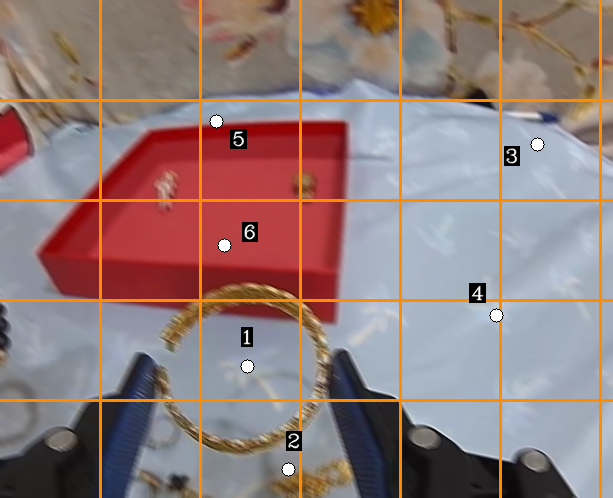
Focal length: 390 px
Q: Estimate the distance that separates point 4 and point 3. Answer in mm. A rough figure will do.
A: 270 millimeters.
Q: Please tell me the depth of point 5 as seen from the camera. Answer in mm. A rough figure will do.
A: 526 millimeters.
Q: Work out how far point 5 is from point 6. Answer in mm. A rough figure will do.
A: 261 millimeters.
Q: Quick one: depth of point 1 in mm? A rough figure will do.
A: 243 millimeters.
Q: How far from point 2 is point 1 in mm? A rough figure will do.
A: 76 millimeters.
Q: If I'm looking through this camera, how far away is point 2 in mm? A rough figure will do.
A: 188 millimeters.
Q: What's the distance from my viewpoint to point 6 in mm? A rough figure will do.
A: 341 millimeters.
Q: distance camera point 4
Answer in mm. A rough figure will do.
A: 264 millimeters.
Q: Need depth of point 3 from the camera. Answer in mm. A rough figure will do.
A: 412 millimeters.
